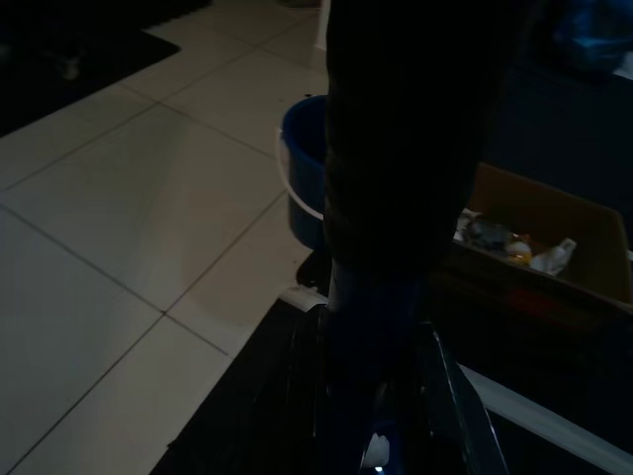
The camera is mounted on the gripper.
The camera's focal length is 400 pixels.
Going straight from the point at <160, 266> to the dustpan handle @ <391, 217> covers 937 mm.
The camera sees the dustpan handle @ <391, 217> at a depth of 61 mm.
The picture puts the point at <334, 306> at a depth of 78 mm.
The depth gap between the point at <334, 87> and the farther point at <162, 256> is 869 mm.
As far as I can tell, the point at <521, 231> is 1097 mm from the camera.
The distance between the lens and the point at <547, 429> is 783 mm.
The camera depth at the point at <189, 317> is 856 mm.
